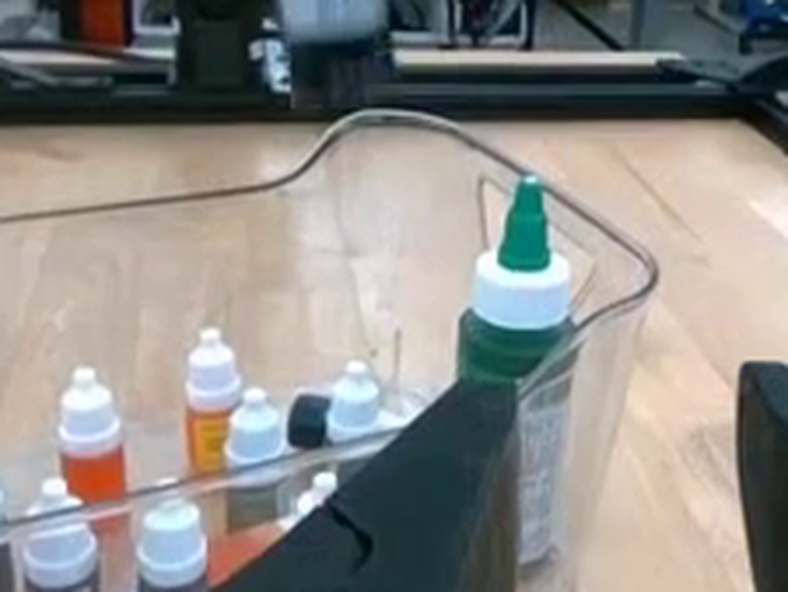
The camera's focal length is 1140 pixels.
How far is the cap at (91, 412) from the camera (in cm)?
33.7
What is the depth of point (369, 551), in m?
0.067
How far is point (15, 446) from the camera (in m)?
0.392
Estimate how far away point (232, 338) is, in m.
0.472
